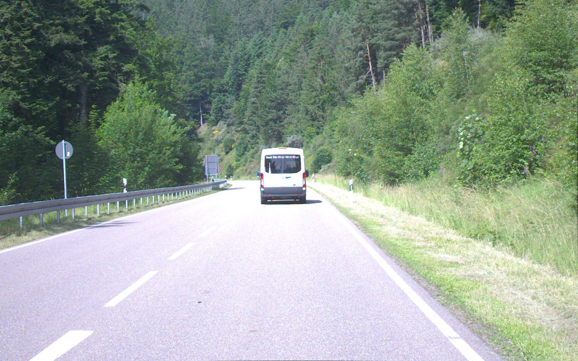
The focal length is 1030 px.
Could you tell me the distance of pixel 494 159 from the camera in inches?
1110

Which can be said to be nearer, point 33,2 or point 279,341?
point 279,341

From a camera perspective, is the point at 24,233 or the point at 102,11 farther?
the point at 102,11

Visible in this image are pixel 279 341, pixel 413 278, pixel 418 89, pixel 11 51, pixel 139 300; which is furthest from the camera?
pixel 11 51

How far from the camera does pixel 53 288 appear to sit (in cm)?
1345

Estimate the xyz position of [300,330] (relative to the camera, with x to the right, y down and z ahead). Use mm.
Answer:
(128, 1460, 9869)

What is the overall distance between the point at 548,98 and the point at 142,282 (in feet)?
70.1

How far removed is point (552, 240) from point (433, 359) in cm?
872

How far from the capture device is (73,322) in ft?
34.1

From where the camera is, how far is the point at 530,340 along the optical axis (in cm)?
911

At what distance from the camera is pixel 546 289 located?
41.2 ft

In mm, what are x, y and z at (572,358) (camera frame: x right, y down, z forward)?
(2328, 1474, 8426)

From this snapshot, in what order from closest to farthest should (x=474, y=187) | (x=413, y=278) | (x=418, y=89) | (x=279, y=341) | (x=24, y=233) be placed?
(x=279, y=341) → (x=413, y=278) → (x=24, y=233) → (x=474, y=187) → (x=418, y=89)

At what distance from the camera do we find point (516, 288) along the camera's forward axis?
13002 mm

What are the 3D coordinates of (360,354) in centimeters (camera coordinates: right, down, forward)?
(61, 148, 864)

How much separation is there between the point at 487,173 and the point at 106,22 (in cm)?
5305

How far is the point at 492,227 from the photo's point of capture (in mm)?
23012

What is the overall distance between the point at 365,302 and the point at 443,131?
38.8 meters

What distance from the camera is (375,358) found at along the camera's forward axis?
8.43m

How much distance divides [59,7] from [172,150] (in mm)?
13553

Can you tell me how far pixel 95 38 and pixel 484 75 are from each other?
38334mm

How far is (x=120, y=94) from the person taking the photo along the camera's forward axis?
3133 inches

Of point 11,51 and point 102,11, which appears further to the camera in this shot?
point 102,11
